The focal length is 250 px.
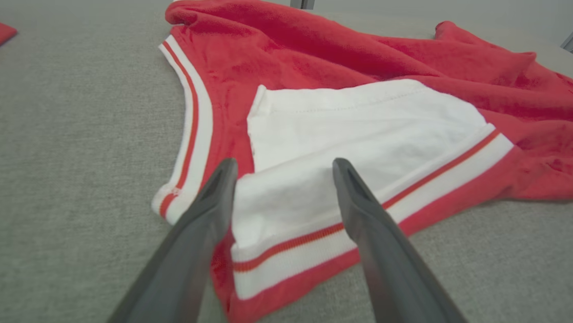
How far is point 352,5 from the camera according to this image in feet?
2.033

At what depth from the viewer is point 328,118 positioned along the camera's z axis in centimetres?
15.0

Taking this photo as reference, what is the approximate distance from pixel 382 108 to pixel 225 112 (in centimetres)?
9.8

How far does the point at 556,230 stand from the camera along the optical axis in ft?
0.462

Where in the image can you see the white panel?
(324, 140)

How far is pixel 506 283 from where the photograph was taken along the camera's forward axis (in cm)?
12.1

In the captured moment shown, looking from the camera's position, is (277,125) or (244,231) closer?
(244,231)

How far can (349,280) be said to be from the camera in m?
0.113

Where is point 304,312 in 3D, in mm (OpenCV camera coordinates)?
(8, 61, 104)

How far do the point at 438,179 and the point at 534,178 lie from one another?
0.082 meters

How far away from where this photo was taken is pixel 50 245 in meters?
0.105

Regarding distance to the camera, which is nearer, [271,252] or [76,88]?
[271,252]

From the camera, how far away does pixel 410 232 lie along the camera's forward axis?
12.3 centimetres

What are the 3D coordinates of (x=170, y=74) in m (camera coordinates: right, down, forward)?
(-0.086, -0.064, 0.183)

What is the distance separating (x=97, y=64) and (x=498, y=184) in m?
0.277

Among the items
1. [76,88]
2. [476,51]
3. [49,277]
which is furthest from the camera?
[476,51]

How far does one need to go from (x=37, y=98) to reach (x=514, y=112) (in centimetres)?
33.2

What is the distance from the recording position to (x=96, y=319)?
0.093 metres
